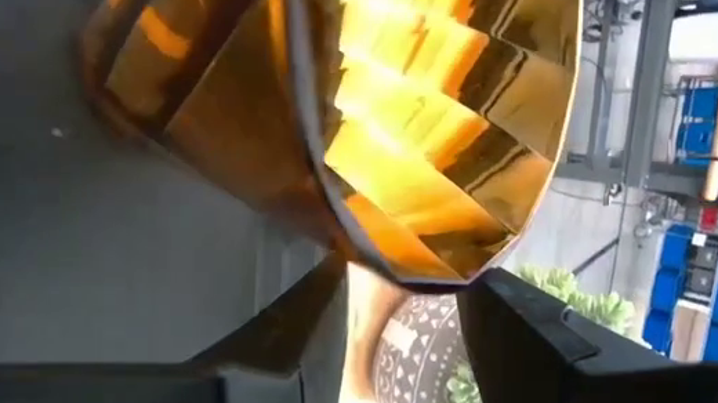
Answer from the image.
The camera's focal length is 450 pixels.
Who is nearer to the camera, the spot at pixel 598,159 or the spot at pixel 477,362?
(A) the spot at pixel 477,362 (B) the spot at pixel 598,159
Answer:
A
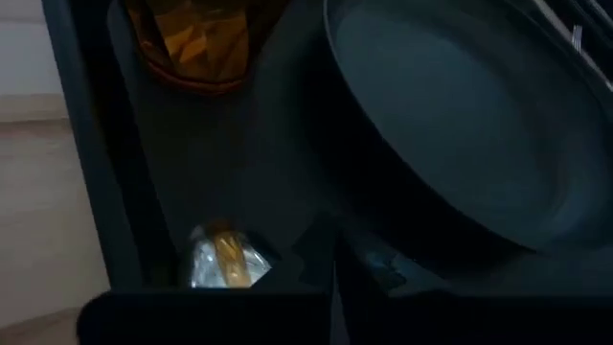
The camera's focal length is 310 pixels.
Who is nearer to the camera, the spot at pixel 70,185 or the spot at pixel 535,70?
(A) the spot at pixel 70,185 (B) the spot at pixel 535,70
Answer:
A
